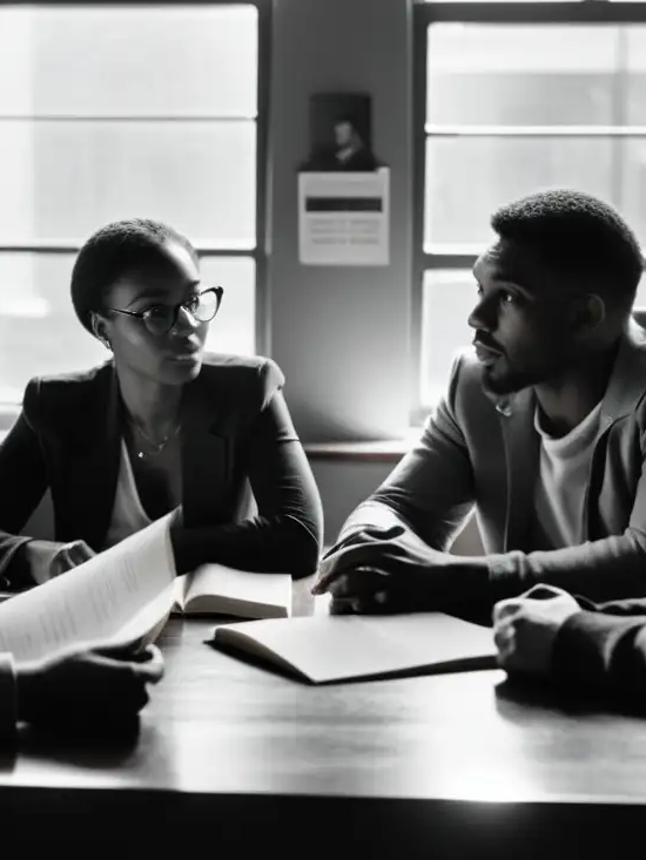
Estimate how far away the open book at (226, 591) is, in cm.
177.6
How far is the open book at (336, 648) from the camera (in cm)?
149.5
